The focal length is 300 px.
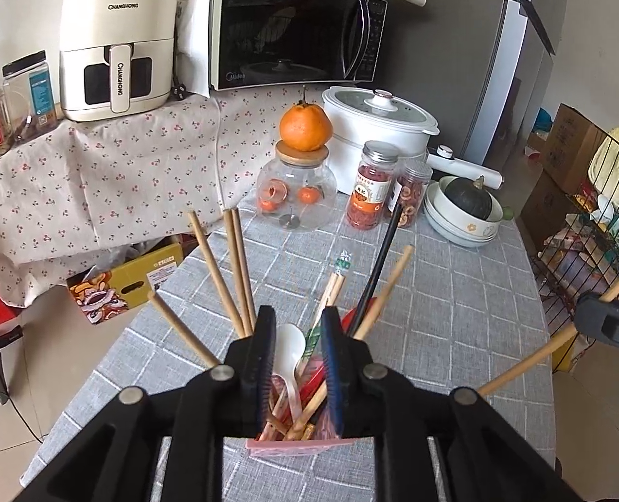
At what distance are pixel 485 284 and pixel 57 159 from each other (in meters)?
0.783

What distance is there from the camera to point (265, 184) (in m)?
0.463

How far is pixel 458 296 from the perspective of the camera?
0.433 m

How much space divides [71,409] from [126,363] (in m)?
0.095

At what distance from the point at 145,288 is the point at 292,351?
0.516 m

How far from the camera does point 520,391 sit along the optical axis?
315 millimetres

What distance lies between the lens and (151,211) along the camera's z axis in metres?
0.550

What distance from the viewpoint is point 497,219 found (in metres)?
0.496

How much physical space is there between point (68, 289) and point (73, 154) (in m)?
0.270

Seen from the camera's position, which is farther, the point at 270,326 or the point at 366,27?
the point at 366,27

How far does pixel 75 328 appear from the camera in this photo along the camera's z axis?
0.523 metres

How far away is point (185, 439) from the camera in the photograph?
5.3 cm

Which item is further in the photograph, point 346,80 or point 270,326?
point 346,80

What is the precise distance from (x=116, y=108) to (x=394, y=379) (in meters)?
0.509

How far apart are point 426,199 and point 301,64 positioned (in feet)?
1.270

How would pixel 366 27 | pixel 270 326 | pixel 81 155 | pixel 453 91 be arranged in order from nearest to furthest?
1. pixel 270 326
2. pixel 81 155
3. pixel 366 27
4. pixel 453 91

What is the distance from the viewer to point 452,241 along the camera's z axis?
1.709ft

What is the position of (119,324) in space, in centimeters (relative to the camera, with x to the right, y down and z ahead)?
(-42.7, 17.0, 56.4)

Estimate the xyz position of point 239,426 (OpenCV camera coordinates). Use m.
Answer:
(-0.018, 0.047, 0.069)

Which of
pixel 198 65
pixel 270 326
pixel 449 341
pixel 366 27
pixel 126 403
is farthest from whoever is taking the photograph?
pixel 366 27

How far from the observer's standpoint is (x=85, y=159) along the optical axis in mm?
412

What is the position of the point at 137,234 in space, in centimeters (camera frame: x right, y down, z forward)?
(-34.8, -3.1, 53.6)

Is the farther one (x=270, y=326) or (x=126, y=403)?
(x=270, y=326)
